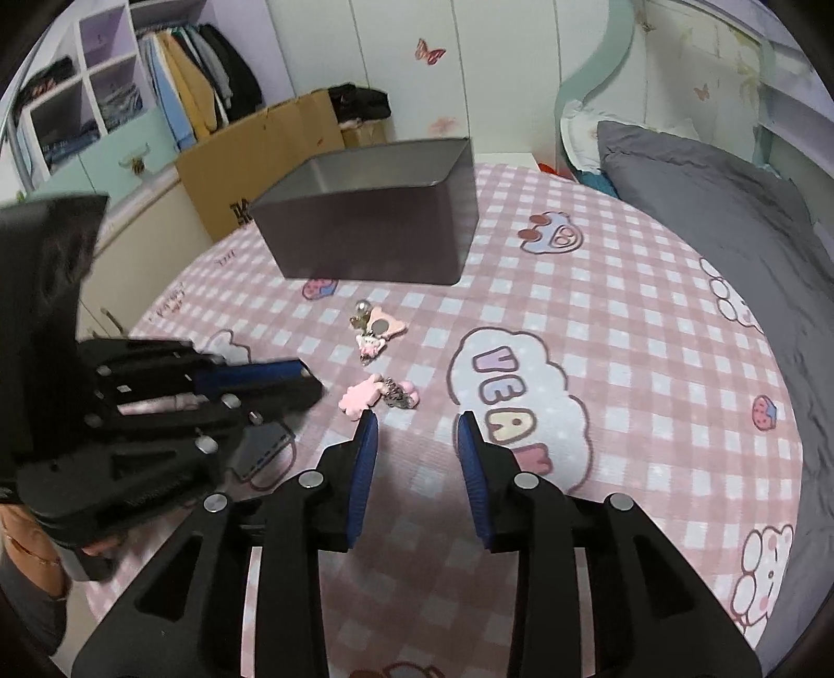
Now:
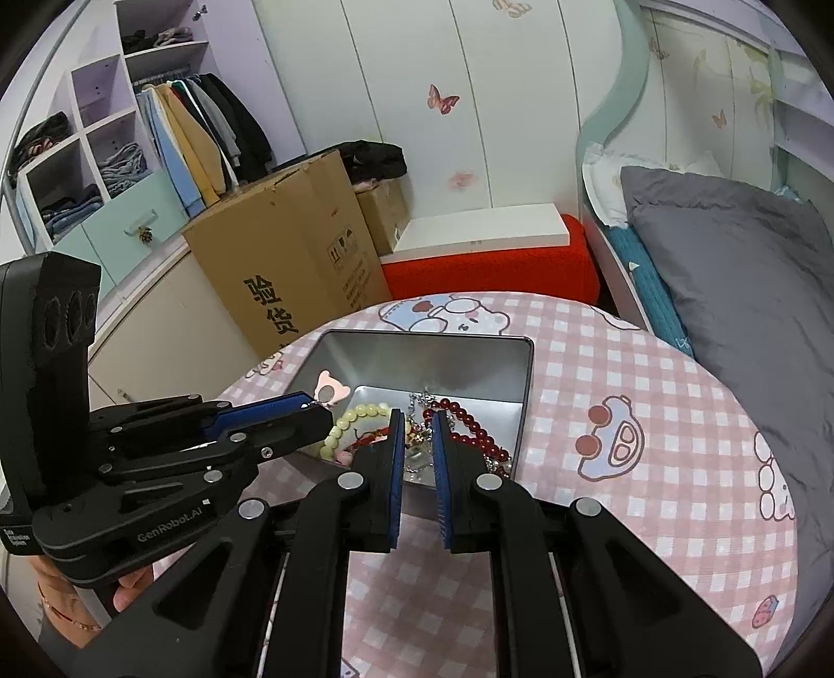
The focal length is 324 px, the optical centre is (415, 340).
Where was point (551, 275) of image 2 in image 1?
hidden
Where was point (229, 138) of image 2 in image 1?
[223, 82]
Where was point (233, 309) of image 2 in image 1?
[216, 236]
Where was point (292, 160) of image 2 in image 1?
[281, 103]
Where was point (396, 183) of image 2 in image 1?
[380, 124]
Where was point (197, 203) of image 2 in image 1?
[189, 137]
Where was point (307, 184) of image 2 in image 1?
[297, 114]
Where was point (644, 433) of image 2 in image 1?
[581, 234]
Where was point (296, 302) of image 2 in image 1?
hidden
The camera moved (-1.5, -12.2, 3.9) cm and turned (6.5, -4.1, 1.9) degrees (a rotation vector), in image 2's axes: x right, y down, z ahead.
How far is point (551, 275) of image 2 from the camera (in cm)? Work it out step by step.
Match in image 1: hidden, so can't triangulate
Depth ≈ 101.1 cm
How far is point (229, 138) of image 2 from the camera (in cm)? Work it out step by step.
Match in image 1: (223, 82)
Lens distortion: too large to triangulate
Depth ≈ 88.6 cm
